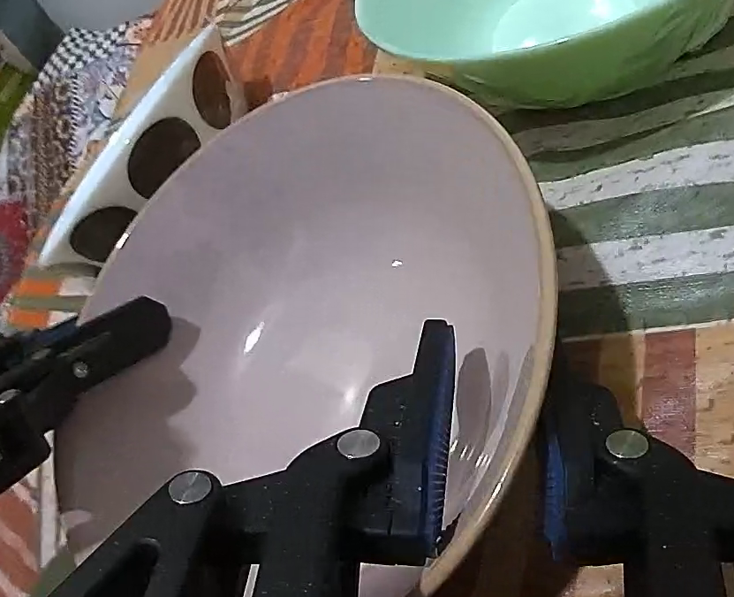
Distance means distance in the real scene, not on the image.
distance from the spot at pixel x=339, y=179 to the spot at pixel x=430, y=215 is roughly 3.7 centimetres
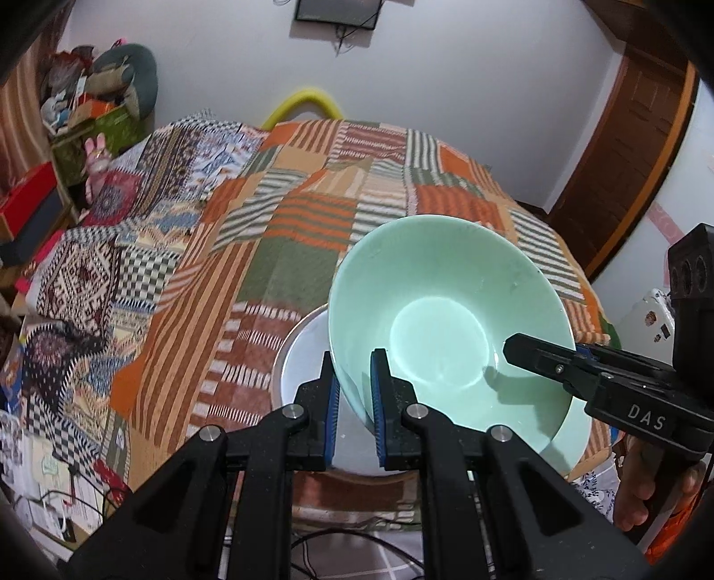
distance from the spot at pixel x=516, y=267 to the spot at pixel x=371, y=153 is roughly 62.0 centimetres
